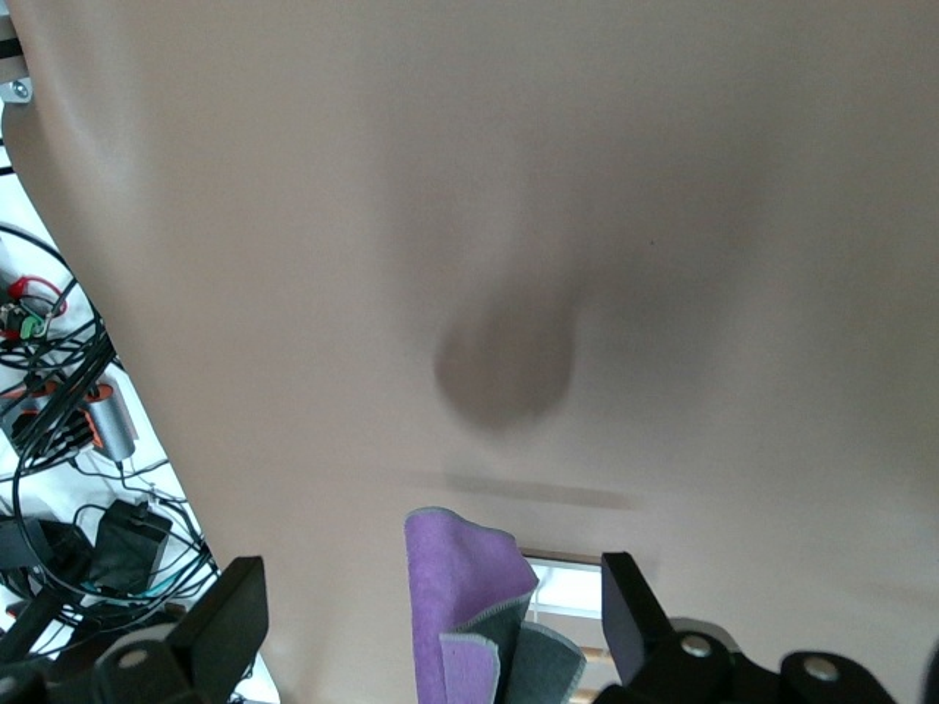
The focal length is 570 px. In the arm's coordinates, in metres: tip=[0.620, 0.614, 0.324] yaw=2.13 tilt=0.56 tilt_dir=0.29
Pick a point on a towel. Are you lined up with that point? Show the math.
Towel: pixel (452, 596)
Spot straight below the gripper: (524, 174)
Error right in the image ~ -0.013 m
Error up in the image ~ -0.155 m
Image right, in the arm's axes = (cos(yaw), sin(yaw)) = (cos(2.13), sin(2.13)) = (-0.531, 0.848)
Image up, in the arm's axes = (-sin(yaw), cos(yaw)) = (-0.848, -0.531)
Move = error right * image right + error up * image up = -0.013 * (-0.531, 0.848) + (-0.155) * (-0.848, -0.531) = (0.138, 0.071) m
New position = tip + move = (0.620, 0.614) + (0.138, 0.071) = (0.758, 0.685) m
Length of the move = sqrt(0.138**2 + 0.071**2) = 0.155 m
Lined up (within 0.02 m)? 0.155 >= 0.02, so no
